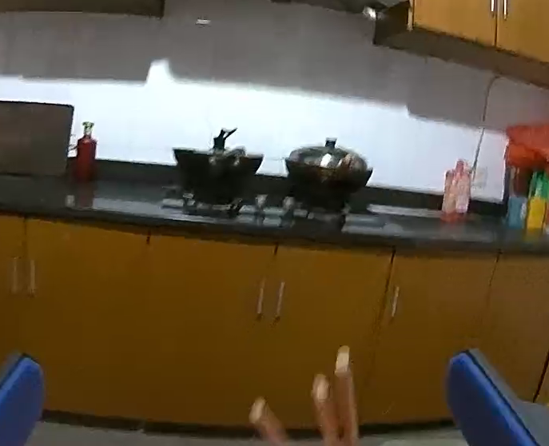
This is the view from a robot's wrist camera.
dist point (499, 156) to point (382, 238) in metres? Number only. Answer: 1.05
Measure the straight-line distance from point (208, 388) to point (394, 85). [metres] Number only. Answer: 1.44
Find the distance between point (456, 29) and point (252, 216). [metres] Number only. Answer: 1.04
How much further from the lens than point (456, 29) is point (499, 156) in metres? Number only. Answer: 0.51
Of point (394, 85) and point (252, 216), which sits deeper in the scene? Answer: point (394, 85)
What's the z-distance of point (208, 388) from the camera in metres? Number only. Answer: 1.52
Report the depth value at point (382, 238). [metres] Number only. Answer: 1.52
